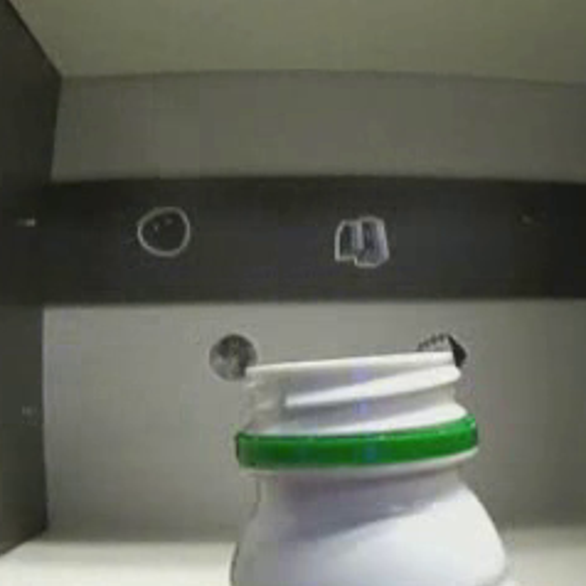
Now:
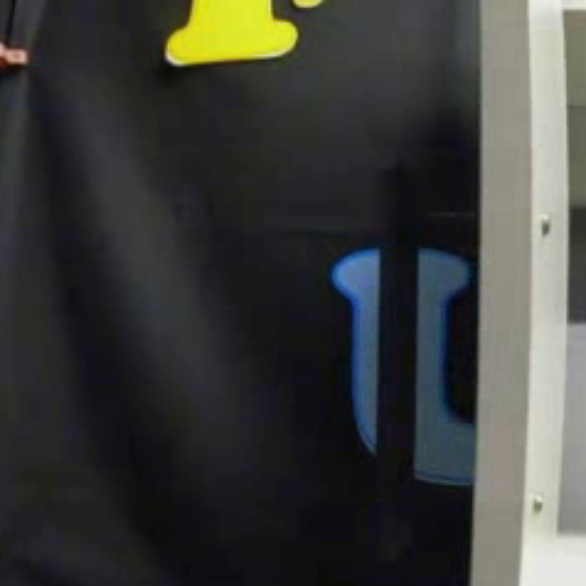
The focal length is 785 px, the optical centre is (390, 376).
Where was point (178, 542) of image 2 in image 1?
out of view
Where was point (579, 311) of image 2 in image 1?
[73, 290]
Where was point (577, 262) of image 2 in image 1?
[73, 237]
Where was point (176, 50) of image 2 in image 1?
out of view
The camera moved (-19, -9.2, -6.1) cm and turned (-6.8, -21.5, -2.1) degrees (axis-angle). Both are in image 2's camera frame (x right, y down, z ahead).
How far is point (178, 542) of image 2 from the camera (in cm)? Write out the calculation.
Same point in image 1: out of view, so can't triangulate
Estimated depth ≈ 97.0 cm
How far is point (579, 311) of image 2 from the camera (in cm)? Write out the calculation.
Same point in image 1: (73, 290)
Lens distortion: too large to triangulate
Estimated depth ≈ 70.0 cm
